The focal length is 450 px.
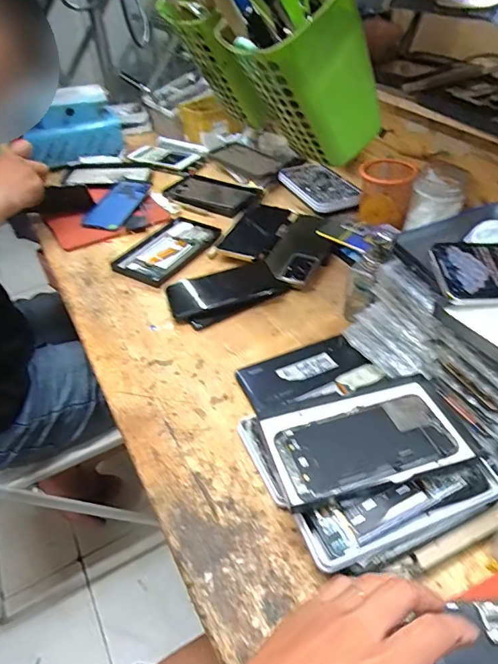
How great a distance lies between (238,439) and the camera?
476 millimetres

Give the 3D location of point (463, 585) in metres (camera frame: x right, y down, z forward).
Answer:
(0.175, 0.207, 0.367)

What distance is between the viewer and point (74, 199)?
81.2cm

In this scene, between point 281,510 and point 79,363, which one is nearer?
point 281,510

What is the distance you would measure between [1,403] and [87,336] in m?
0.207

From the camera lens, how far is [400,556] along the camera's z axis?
14.67 inches

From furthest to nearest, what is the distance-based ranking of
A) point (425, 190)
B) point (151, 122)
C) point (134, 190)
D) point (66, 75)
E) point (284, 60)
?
point (66, 75), point (151, 122), point (134, 190), point (425, 190), point (284, 60)

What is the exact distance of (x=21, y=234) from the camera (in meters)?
2.059

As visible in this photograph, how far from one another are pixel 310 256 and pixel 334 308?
0.108 m

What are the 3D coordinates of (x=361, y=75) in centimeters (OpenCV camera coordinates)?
(8.2, -18.7, 32.8)

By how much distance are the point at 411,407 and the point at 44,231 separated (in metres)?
0.668

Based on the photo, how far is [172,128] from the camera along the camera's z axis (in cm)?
107.6

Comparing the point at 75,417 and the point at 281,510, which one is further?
the point at 75,417

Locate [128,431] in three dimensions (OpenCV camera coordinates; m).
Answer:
(-0.128, 0.106, 0.479)

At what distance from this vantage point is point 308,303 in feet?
2.074

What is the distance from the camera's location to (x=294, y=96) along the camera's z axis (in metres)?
0.320

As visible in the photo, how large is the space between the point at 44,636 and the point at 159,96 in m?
1.229

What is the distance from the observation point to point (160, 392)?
523 mm

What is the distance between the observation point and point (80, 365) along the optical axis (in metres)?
0.777

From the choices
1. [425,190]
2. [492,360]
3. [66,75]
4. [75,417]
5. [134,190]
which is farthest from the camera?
[66,75]

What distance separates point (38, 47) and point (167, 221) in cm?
32.0

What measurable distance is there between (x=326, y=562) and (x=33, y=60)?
2.629 ft
